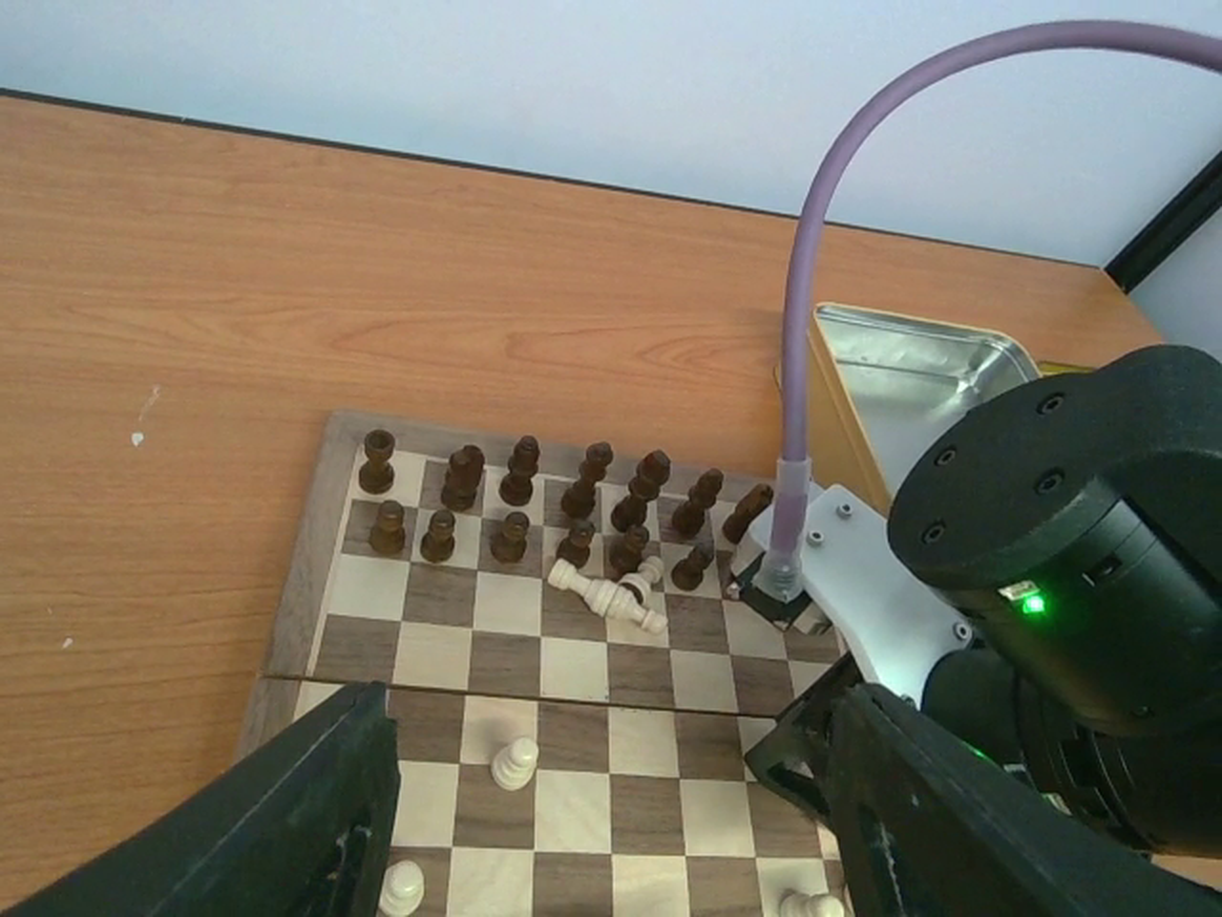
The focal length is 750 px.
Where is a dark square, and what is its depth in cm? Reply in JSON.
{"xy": [646, 810], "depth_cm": 30.0}
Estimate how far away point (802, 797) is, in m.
0.288
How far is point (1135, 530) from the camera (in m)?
0.137
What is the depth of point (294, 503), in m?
0.368
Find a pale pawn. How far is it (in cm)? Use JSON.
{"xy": [516, 763], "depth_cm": 28.1}
